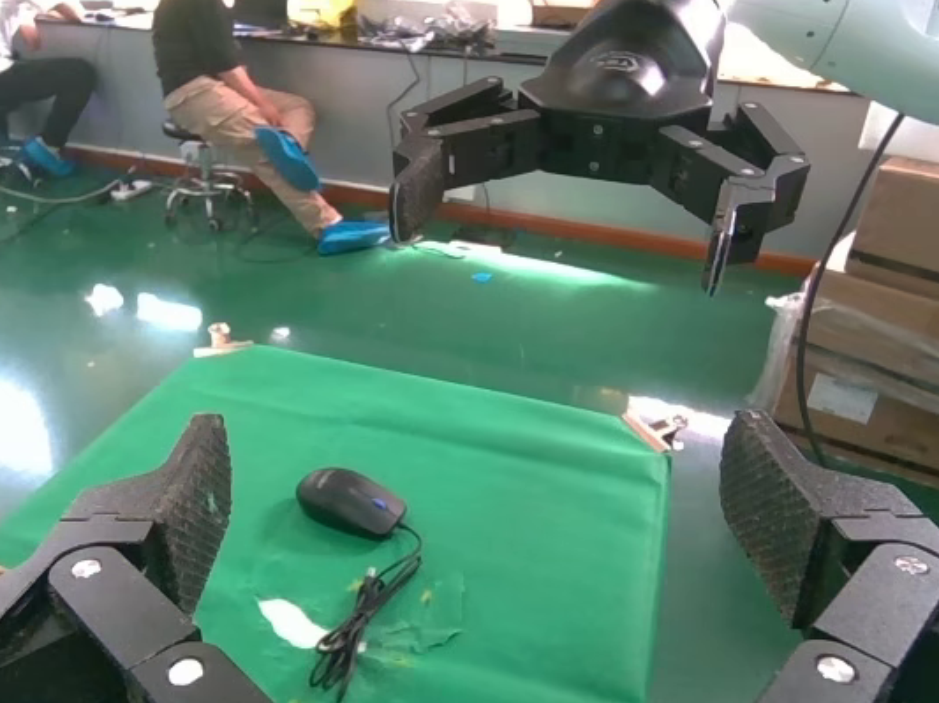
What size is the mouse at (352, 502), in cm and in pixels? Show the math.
Physical size ~ 10.4 cm
Opposite edges: (300, 483), (402, 521)
Apparent size = sqrt((402 - 300)**2 + (521 - 483)**2) = 109 px
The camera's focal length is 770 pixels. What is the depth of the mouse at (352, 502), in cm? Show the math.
Depth = focal length * physical size / apparent size = 770 * 10.4 / 109 = 73.5 cm
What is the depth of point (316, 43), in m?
3.352
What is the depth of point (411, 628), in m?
0.636
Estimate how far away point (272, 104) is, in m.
3.443
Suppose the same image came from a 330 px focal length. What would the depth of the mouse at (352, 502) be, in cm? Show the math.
Depth = focal length * physical size / apparent size = 330 * 10.4 / 109 = 31.5 cm
